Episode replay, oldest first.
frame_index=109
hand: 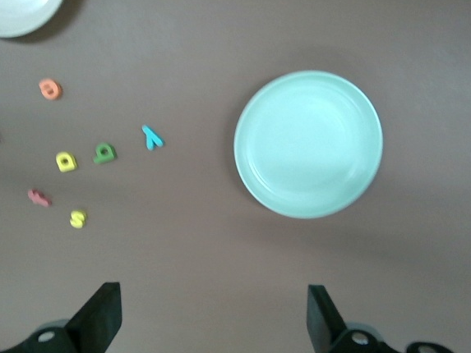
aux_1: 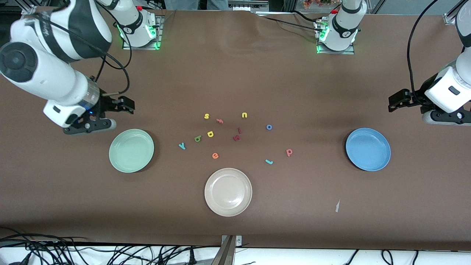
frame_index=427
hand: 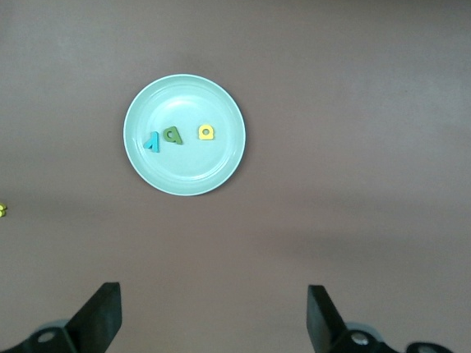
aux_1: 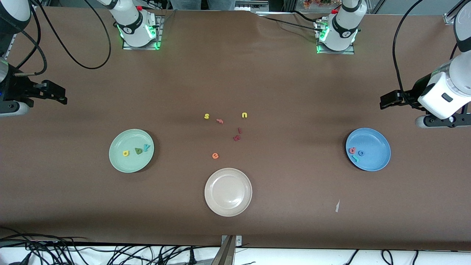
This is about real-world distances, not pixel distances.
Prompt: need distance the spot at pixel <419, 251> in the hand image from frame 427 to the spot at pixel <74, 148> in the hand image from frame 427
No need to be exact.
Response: 654mm.

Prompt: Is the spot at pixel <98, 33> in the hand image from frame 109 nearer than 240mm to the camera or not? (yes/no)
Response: No.

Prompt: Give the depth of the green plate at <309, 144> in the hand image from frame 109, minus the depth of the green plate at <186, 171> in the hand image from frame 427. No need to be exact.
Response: -104mm.

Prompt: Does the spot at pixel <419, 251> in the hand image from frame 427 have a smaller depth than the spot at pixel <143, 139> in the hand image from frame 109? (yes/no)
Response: No.

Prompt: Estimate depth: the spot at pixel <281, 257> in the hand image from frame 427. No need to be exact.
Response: 591mm.

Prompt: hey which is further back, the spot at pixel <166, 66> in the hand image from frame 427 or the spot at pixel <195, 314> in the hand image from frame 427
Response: The spot at pixel <195, 314> in the hand image from frame 427.

